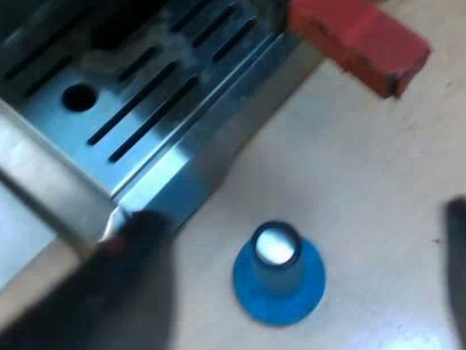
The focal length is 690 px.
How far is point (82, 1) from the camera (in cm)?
39.9
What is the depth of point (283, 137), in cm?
42.1
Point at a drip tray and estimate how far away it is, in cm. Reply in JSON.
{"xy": [147, 75], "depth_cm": 37.6}
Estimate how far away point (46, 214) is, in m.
0.347
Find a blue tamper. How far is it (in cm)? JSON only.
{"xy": [279, 275], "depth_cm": 32.2}
